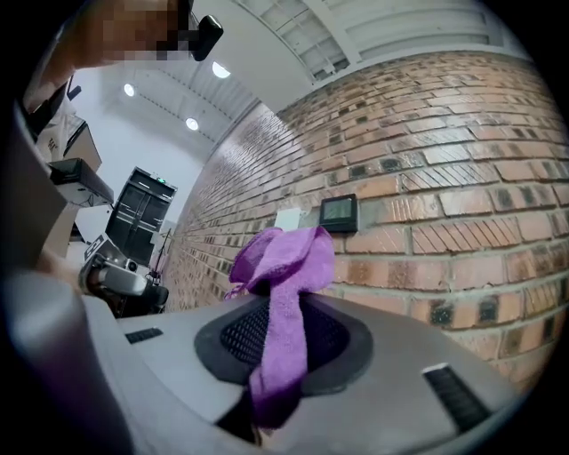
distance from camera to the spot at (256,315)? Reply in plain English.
Looking through the camera, the spot at (256,315) is about 76 millimeters away.
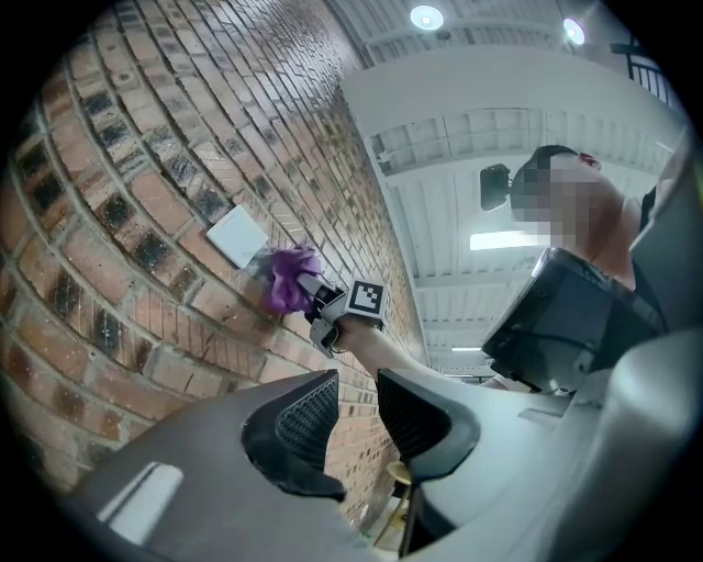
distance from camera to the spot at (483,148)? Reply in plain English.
Looking through the camera, the spot at (483,148) is about 934 millimeters away.
